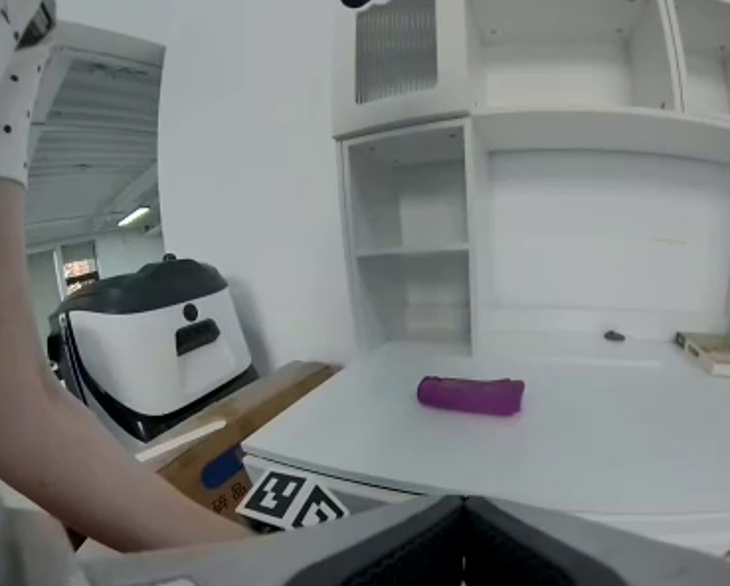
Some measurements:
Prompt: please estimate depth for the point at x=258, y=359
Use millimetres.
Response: 1282

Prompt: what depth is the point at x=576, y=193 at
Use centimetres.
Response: 61.4

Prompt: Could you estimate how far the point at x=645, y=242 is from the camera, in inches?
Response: 21.0

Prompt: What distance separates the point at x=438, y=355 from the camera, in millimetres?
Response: 650

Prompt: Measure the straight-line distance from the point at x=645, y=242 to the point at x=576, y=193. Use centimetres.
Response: 22.1

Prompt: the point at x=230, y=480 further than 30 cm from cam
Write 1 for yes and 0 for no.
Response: 1

